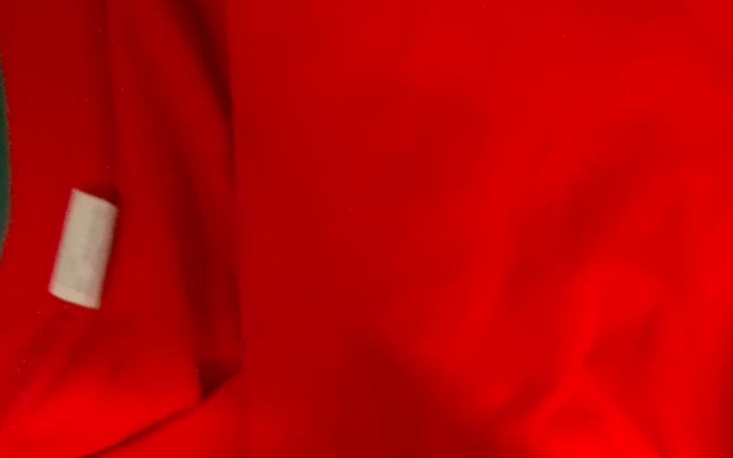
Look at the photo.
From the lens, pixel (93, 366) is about 5.4 inches away.
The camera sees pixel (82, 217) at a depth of 5.6 inches.
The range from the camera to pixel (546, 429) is 5.7 inches.
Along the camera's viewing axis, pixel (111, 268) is 5.6 inches out.
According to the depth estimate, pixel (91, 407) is 5.4 inches from the camera.
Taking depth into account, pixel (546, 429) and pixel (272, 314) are 3.1 inches apart.
